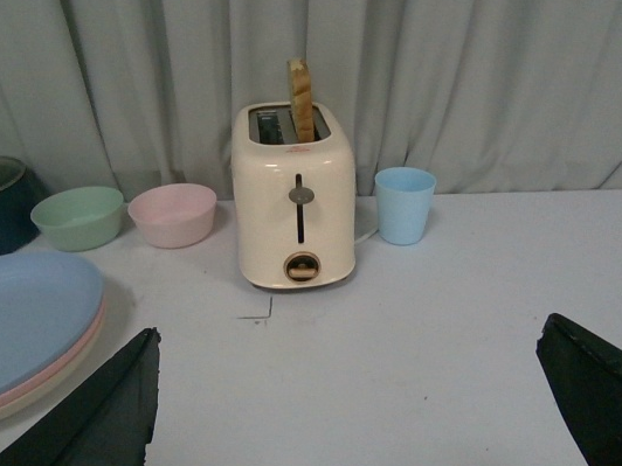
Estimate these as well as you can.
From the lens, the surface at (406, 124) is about 65.7 centimetres away.
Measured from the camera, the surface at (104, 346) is 46.0 centimetres away.
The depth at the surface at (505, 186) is 73.7 centimetres.
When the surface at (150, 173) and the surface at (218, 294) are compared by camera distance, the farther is the surface at (150, 173).
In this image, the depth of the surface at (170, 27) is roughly 55.5 centimetres.
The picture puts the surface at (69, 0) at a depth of 54.8 centimetres.
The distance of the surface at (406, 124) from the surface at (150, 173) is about 38.3 centimetres.
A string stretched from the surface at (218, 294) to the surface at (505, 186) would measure 48.3 centimetres.
